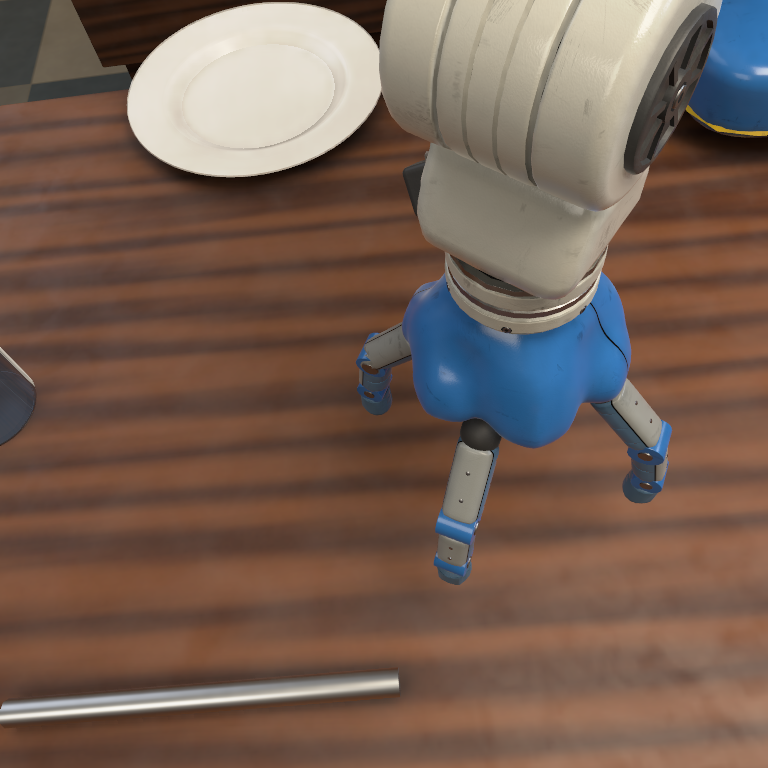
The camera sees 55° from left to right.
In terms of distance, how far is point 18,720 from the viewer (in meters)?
0.42

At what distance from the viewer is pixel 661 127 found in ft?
0.64

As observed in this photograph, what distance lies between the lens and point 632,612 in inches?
17.04

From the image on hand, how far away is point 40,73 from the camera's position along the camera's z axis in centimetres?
204.2

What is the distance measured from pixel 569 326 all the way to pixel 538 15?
13.4cm

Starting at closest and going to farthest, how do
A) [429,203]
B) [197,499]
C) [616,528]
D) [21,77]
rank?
[429,203] < [616,528] < [197,499] < [21,77]

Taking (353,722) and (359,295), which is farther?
(359,295)

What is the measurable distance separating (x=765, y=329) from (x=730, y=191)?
13.3cm

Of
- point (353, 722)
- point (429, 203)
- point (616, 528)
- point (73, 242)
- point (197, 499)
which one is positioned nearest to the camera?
point (429, 203)

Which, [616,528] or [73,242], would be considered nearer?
[616,528]

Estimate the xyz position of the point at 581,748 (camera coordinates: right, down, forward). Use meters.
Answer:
(0.108, 0.199, 0.400)

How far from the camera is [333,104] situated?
66.4cm

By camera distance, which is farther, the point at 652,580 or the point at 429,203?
the point at 652,580

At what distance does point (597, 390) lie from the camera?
0.31m

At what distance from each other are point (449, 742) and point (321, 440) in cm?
20.5

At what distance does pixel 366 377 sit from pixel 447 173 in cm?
18.3

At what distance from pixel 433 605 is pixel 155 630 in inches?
6.78

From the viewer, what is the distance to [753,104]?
1.804 ft

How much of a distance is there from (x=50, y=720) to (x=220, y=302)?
30.7 cm

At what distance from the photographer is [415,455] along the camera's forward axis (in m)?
0.49

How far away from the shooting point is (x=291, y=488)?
0.49 metres

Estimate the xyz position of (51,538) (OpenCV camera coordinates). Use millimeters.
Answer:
(-222, 103, 487)

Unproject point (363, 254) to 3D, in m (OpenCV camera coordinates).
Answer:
(-0.016, -0.104, 0.586)
